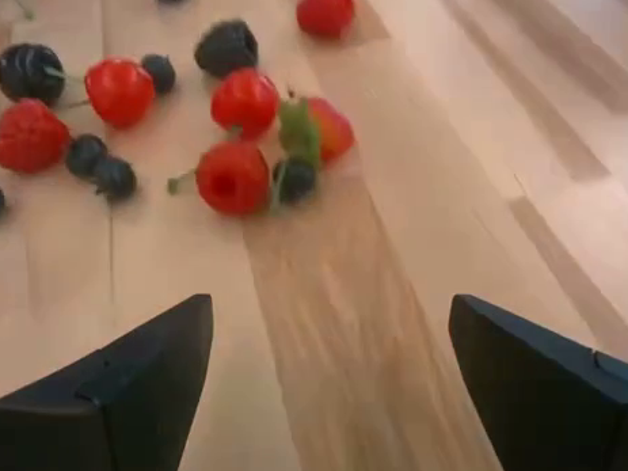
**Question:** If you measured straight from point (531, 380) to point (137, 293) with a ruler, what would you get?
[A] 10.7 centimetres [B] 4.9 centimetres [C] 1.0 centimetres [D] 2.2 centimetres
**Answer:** [A] 10.7 centimetres

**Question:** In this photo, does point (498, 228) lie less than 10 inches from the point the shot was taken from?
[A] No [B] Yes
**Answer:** [B] Yes

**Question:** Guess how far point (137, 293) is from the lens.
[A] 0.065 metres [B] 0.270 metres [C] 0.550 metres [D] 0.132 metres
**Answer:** [D] 0.132 metres

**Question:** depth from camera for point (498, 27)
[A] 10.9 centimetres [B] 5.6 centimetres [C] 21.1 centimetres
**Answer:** [C] 21.1 centimetres

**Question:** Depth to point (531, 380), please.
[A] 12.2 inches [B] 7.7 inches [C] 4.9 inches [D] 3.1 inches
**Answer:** [D] 3.1 inches

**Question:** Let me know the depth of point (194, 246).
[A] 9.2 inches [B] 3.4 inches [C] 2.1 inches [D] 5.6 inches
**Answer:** [D] 5.6 inches

